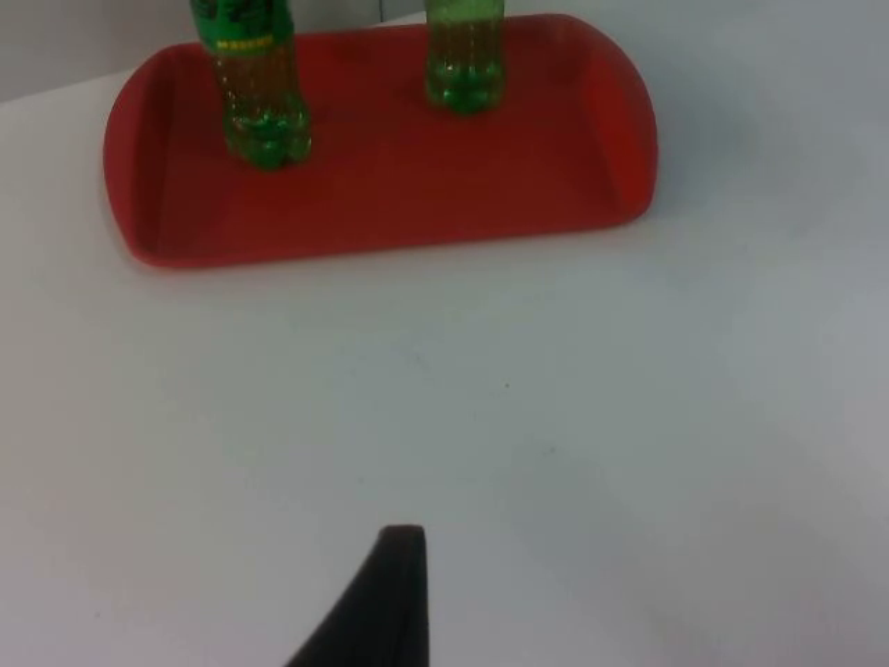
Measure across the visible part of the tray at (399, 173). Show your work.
Real span ≈ 37.8 cm
Opposite edges: (105, 163), (653, 117)
Span in pixels = √((653 − 105)² + (163 − 117)²) = 550 px
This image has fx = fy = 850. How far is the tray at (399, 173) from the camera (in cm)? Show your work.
Distance from the camera = focal length × real span ÷ span in pixels = 850 × 37.8 ÷ 550 = 58.4 cm
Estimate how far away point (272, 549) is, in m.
0.42
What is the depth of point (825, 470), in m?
0.45
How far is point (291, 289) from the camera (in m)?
0.54
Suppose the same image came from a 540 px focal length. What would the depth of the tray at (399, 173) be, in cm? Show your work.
Distance from the camera = focal length × real span ÷ span in pixels = 540 × 37.8 ÷ 550 = 37.1 cm
